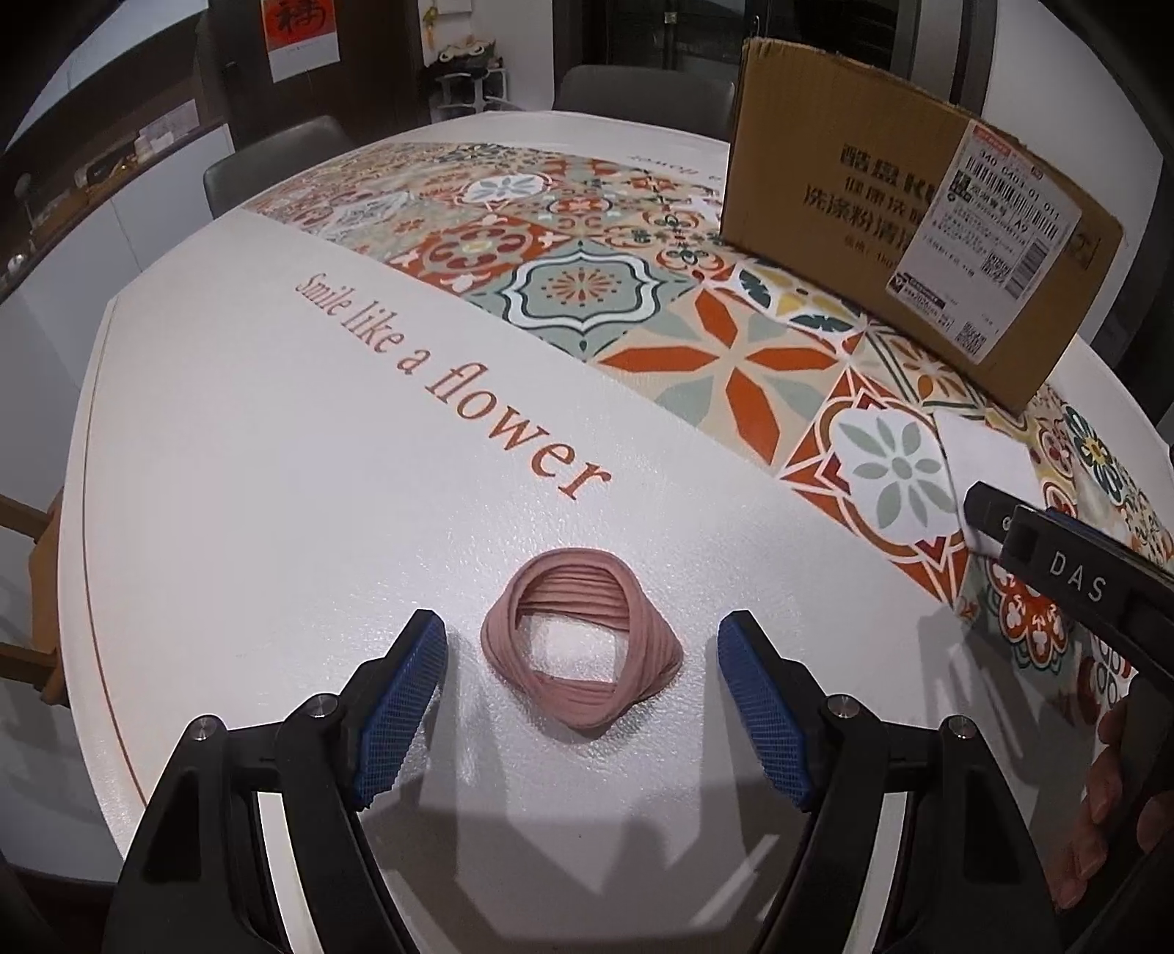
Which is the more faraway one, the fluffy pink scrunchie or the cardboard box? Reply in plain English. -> The cardboard box, by depth.
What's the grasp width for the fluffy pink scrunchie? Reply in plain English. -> Just about 4.1 cm.
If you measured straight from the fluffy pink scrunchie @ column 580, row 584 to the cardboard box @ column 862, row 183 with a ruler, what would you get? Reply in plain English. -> About 25.0 cm apart.
